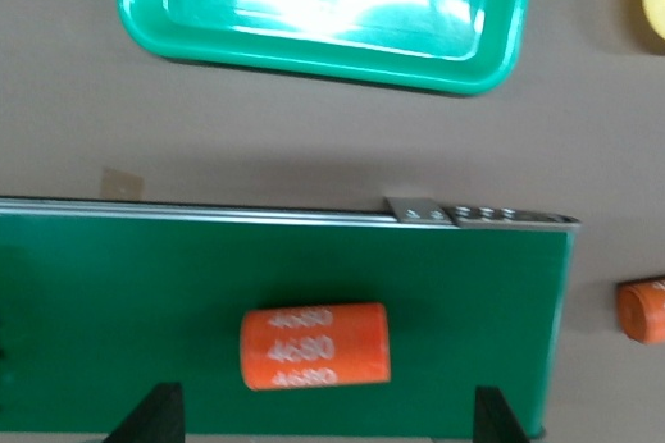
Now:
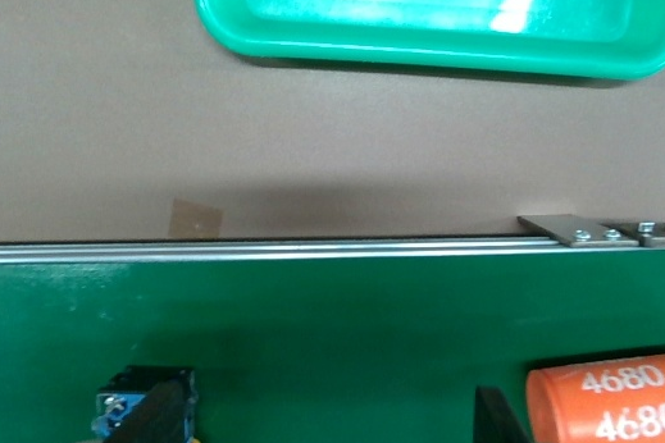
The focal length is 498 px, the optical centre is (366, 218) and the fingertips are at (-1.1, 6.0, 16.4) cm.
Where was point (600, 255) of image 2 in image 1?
[419, 230]
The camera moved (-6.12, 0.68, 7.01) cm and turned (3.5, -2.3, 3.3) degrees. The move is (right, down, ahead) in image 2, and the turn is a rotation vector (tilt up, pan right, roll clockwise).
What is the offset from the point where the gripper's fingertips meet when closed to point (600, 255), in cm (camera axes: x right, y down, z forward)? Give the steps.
Match in image 1: (419, 230)
Lens distortion: small
With the camera's turn undone = (419, 230) rotated by (-3.5, 2.3, -3.3) degrees = (441, 257)
Parallax in x = 441 - 600 = -159 px
Pixels from centre = 441 - 366 = 75 px
Depth = (focal length × move right - pixels from centre × move ahead) / parallax = (498 × (-6.12) - 75 × 7.01) / (-159) = (-3047.76 - 525.75) / (-159) = -3573.51 / (-159) = 22.5 cm
Right of the camera = (x - centre x) × depth / focal length = (600 - 366) × 22.5 / 498 = 10.6 cm
Down from the camera = (y - centre y) × depth / focal length = (255 - 218) × 22.5 / 498 = 1.7 cm
Offset = (right, down, depth) - fingertips = (10.6, 1.7, 22.5) - (-1.1, 6.0, 16.4) = (11.7, -4.3, 6.1) cm
Between the fingers? no
